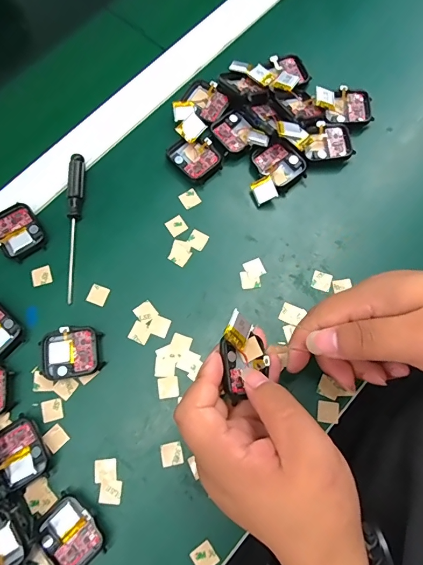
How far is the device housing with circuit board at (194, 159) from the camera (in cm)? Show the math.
Edges: (179, 140), (209, 177)
Physical size parallel to the image plane ~ 4.4 cm
Apparent size = sqrt((209 - 179)**2 + (177 - 140)**2) = 48 px
Focal length ~ 390 px
Depth = focal length * physical size / apparent size = 390 * 4.4 / 48 = 35.8 cm
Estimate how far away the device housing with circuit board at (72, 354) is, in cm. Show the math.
Edges: (41, 363), (103, 363)
Physical size parallel to the image plane ~ 4.8 cm
Apparent size = 103 - 41 = 62 px
Depth = focal length * physical size / apparent size = 390 * 4.8 / 62 = 30.2 cm
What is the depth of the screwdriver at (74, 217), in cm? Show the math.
Edges: (77, 153), (70, 305)
Physical size parallel to the image plane ~ 13.0 cm
Apparent size = sqrt((77 - 70)**2 + (305 - 153)**2) = 152 px
Depth = focal length * physical size / apparent size = 390 * 13.0 / 152 = 33.4 cm
